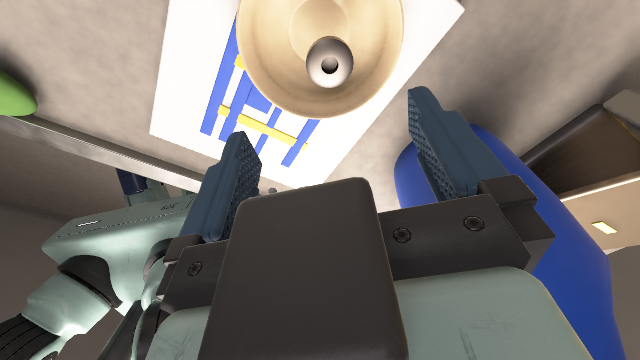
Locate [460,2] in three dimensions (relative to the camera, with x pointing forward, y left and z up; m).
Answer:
(0.261, -0.143, 0.180)

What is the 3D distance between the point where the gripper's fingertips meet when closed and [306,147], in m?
0.22

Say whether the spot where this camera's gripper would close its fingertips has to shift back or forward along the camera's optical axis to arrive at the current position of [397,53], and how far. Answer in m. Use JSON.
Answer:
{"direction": "forward", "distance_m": 0.085}

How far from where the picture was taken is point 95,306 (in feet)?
1.78

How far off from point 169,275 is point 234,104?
0.890 ft

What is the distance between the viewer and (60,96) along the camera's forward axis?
319mm

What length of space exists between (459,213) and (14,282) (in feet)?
7.10

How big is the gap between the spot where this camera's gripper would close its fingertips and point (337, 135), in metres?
0.21

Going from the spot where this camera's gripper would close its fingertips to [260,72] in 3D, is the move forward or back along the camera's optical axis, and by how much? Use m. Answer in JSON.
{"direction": "forward", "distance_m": 0.106}

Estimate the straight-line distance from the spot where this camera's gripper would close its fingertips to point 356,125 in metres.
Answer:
0.21

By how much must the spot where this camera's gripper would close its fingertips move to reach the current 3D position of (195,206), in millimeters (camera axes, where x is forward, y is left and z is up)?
(-42, 59, -42)

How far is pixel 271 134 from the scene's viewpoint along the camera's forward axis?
356 millimetres

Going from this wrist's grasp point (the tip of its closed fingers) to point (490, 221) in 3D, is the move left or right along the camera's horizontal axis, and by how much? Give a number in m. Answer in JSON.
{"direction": "right", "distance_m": 0.038}

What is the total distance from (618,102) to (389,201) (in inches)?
12.30

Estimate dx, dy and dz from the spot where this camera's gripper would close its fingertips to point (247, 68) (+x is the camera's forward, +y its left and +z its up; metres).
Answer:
(0.090, 0.074, 0.076)

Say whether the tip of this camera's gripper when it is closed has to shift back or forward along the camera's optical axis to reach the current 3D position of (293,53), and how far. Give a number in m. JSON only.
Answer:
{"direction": "forward", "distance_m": 0.122}

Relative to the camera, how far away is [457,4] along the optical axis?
0.26 metres

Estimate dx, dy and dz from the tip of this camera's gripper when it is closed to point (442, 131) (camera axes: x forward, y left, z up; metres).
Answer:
(-0.048, -0.047, -0.010)

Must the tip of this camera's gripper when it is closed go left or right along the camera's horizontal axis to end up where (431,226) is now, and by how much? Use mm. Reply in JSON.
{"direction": "right", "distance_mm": 25}

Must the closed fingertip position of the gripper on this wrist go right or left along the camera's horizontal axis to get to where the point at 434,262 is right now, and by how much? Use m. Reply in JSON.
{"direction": "right", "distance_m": 0.023}
